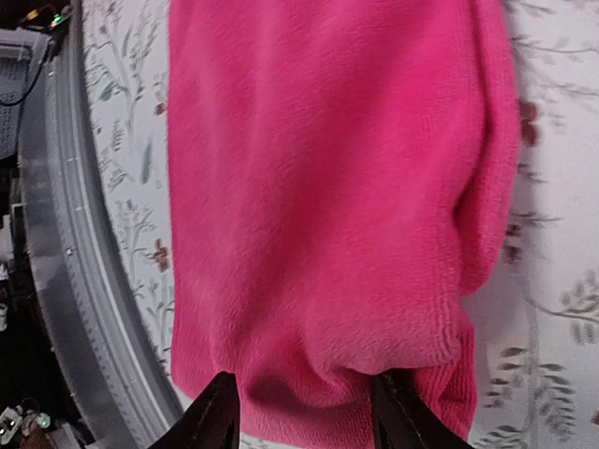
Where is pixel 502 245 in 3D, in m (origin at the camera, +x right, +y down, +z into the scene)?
(0.058, 0.007, 0.079)

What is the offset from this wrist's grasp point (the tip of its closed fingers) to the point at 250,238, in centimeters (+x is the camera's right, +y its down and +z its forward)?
(-1.8, -4.7, 1.3)

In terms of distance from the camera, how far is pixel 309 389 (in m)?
0.097

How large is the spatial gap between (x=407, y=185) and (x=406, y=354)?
0.151ft

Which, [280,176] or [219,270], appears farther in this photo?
[219,270]

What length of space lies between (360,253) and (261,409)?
7.1cm

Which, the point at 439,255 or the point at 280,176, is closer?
the point at 439,255

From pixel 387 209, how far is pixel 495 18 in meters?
0.067

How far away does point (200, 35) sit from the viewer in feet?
0.407

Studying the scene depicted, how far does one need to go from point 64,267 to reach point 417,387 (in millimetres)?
423

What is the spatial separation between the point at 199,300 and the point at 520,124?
141 millimetres

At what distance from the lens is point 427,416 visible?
6.2 cm

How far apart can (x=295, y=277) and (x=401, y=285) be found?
3.7cm

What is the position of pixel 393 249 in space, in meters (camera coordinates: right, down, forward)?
(0.025, 0.007, 0.083)

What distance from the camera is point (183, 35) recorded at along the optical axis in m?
0.137

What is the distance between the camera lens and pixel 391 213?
3.39 inches

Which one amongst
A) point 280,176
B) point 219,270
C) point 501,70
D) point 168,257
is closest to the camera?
point 501,70

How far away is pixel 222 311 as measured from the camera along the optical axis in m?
0.115

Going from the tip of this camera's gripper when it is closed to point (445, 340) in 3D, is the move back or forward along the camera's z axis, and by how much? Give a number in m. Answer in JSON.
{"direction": "back", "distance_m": 0.020}

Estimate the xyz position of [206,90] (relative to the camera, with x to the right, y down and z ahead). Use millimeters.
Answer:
(-41, -57, 126)

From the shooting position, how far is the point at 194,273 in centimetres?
13.9

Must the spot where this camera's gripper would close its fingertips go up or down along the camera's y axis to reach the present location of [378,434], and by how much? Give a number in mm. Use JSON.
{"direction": "down", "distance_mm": 17}

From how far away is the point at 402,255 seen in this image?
81 millimetres

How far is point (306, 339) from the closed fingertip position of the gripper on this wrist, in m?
0.016

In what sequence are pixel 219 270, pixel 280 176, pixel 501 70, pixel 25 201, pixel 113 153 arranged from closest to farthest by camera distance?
pixel 501 70, pixel 280 176, pixel 219 270, pixel 113 153, pixel 25 201

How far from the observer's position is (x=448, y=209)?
0.076 m

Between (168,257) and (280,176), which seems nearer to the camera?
(280,176)
